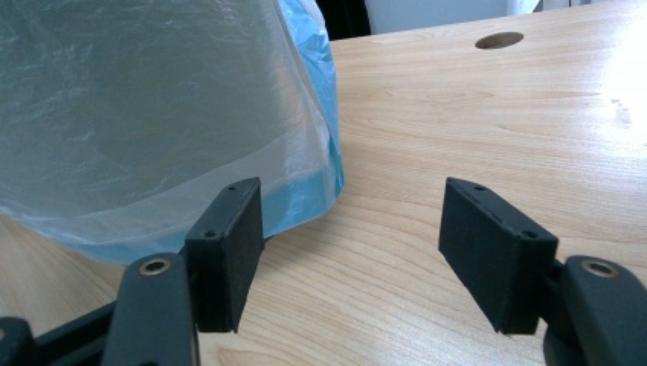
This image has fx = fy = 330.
(1) Where in the image do you see the bin, and how far from the camera (in inches)?
Solution: (153, 107), 6 inches
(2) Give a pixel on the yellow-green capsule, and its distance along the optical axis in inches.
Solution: No yellow-green capsule in this image.
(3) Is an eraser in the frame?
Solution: Nope.
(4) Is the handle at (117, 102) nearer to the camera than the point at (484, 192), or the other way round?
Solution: Not found.
